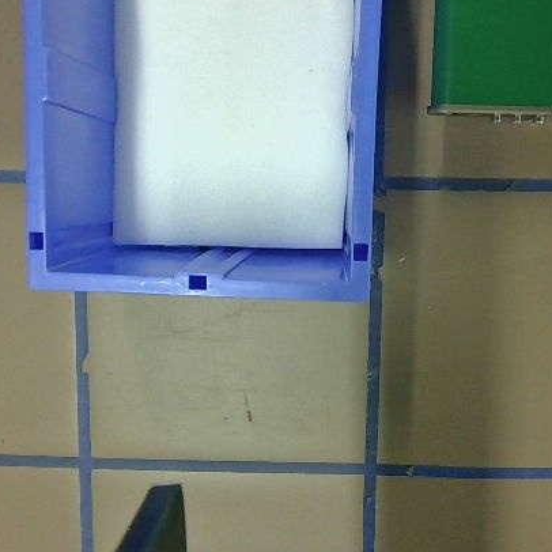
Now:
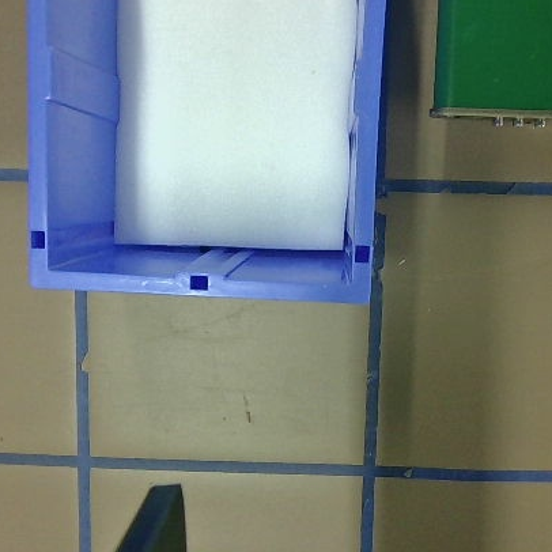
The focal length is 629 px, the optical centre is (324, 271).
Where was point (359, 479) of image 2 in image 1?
[361, 477]
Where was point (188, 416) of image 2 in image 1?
[189, 416]
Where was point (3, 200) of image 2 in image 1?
[1, 202]
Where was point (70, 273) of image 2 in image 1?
[68, 274]
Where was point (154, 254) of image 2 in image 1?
[153, 255]
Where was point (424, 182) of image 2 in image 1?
[423, 180]
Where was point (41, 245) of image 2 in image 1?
[40, 246]
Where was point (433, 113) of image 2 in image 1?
[430, 110]
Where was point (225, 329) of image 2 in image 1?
[224, 329]
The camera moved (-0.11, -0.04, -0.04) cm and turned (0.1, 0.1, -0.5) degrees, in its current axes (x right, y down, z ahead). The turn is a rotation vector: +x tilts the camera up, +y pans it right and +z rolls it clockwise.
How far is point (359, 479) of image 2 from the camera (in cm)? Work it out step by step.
Same point in image 1: (361, 477)
Lens distortion: small
Corrected for the turn = (361, 477) rotated by (-0.1, -0.1, 0.5) degrees = (358, 479)
Parallax in x = 358 − 359 = -1 px, too small to triangulate
Depth ≈ 53.6 cm
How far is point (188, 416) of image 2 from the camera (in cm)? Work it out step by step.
Same point in image 1: (189, 416)
Lens distortion: small
Corrected for the turn = (189, 416) rotated by (-0.1, -0.1, 0.5) degrees = (187, 416)
Parallax in x = 187 − 188 = -1 px, too small to triangulate
Depth ≈ 53.2 cm
